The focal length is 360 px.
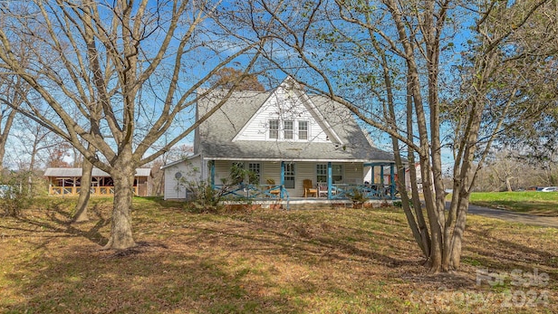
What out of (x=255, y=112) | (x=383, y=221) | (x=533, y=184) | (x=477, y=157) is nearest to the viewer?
(x=477, y=157)

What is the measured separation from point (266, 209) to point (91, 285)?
10.3 metres

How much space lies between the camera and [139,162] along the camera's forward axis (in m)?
8.77

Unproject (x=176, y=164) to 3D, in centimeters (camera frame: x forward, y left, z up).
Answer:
(2205, 629, -45)

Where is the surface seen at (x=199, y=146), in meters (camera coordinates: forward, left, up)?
(17.59, 3.87, 0.53)

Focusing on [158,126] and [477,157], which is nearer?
[477,157]

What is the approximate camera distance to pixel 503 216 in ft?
48.6

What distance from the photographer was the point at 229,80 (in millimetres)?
9149

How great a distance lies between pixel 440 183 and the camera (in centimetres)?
628

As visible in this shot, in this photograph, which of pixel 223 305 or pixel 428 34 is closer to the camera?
pixel 223 305

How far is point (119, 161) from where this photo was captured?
8.37 metres

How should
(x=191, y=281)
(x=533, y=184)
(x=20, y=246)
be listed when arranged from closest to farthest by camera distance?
(x=191, y=281), (x=20, y=246), (x=533, y=184)

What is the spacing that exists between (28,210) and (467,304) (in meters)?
16.5

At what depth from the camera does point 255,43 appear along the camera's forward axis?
648 cm

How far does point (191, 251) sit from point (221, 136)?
10420 millimetres

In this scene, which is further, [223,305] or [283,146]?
[283,146]

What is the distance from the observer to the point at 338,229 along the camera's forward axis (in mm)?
10755

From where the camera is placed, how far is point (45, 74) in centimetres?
750

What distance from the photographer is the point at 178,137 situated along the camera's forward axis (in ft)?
29.2

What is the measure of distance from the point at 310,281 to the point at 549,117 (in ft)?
18.8

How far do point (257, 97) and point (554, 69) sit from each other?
1437 centimetres

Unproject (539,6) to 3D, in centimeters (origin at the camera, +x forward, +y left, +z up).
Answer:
(509, -368, 212)

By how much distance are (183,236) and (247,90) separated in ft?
15.0
